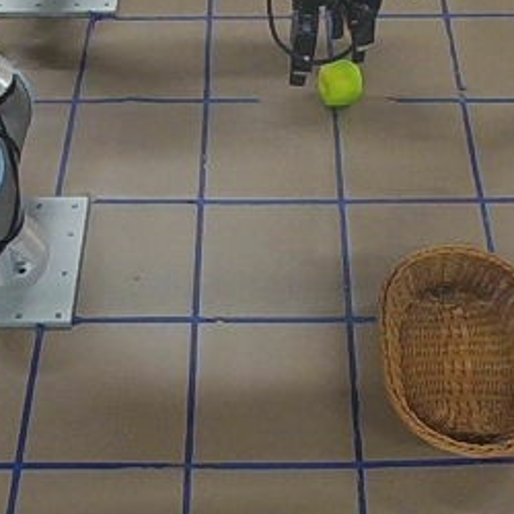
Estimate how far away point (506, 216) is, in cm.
127.9
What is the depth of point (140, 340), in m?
1.166
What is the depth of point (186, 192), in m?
1.312
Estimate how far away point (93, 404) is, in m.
1.116
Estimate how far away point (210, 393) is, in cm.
111.8
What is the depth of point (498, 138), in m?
1.373
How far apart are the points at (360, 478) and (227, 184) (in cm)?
57.5
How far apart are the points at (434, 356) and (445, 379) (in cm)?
3.9
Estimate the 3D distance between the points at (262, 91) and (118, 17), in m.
0.362
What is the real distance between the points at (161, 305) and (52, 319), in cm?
16.9
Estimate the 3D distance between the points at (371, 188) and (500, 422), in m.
0.477
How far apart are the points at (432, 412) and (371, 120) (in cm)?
60.7
